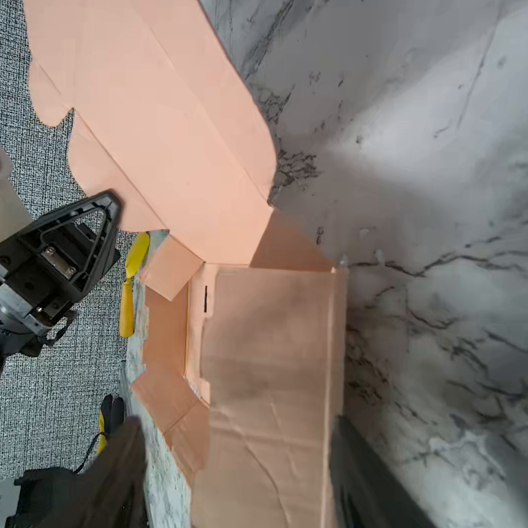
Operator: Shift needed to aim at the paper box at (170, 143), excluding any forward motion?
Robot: You point straight at the paper box at (170, 143) after moving 1.3 inches left and 2.3 inches up.
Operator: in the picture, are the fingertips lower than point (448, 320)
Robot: Yes.
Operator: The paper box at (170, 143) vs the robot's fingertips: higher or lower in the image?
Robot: In the image, the paper box at (170, 143) appears higher than the robot's fingertips.
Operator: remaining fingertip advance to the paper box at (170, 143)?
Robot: The remaining forward travel before the fingers are even with the paper box at (170, 143) is 3.9 inches.
